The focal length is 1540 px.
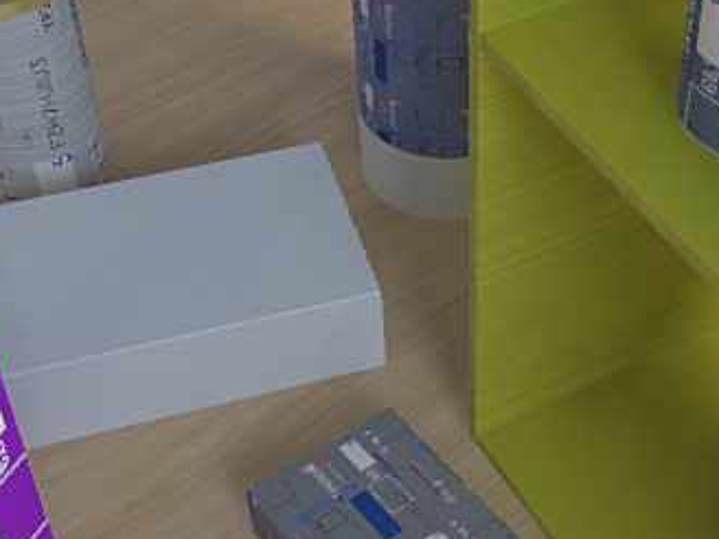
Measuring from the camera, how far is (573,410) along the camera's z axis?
66.4cm

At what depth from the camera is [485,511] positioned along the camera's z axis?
23.65 inches

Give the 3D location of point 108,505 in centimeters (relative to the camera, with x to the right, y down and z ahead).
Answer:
(-10.3, 9.7, 64.9)

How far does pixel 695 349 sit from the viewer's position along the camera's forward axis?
27.00 inches

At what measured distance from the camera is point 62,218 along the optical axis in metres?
0.71

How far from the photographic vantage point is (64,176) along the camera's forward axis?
0.76 m

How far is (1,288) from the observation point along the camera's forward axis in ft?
2.22

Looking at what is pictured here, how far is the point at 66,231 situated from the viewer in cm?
69.9

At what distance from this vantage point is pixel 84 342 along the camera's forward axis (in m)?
0.65

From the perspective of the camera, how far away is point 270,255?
2.238ft
